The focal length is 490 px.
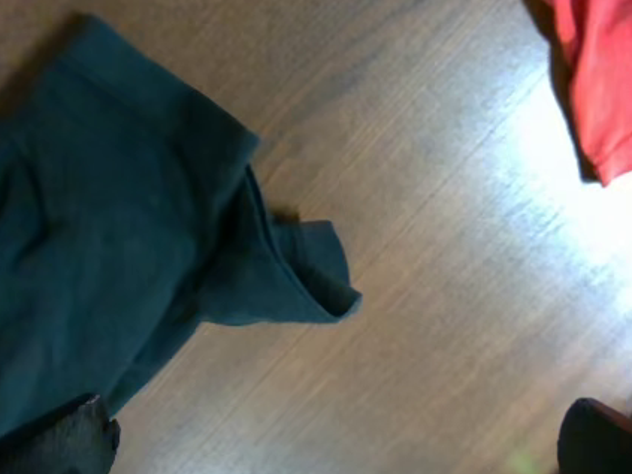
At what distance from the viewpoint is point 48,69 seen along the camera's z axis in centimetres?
20.7

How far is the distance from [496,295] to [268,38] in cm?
19.6

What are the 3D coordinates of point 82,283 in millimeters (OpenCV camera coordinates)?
(-99, 20, 209)

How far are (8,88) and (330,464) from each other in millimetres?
277

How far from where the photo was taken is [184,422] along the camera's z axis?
290 millimetres

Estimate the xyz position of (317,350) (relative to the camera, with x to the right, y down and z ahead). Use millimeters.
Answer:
(1, 67, 287)

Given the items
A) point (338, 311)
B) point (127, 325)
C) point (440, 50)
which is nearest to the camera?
point (338, 311)

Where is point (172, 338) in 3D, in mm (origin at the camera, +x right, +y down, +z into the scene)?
(-67, 48, 231)

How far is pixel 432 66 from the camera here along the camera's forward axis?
0.806ft

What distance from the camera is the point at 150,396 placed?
0.922 ft

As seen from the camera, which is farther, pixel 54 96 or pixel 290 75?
pixel 290 75

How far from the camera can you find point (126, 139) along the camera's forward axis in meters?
0.205

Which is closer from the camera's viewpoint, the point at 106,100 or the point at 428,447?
the point at 106,100

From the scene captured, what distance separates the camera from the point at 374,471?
32.1 cm

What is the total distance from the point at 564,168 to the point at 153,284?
0.752 ft

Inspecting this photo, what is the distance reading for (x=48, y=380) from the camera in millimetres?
236

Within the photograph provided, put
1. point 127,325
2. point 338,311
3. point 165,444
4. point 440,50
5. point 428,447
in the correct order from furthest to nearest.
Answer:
point 428,447 > point 165,444 > point 440,50 > point 127,325 > point 338,311

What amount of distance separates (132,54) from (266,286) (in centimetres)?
11.7

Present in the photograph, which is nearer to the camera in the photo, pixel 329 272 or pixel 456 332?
pixel 329 272

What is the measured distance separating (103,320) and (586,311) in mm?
284

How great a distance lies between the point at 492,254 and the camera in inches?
11.16

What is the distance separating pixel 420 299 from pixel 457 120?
105 mm

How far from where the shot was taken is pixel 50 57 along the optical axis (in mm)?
222
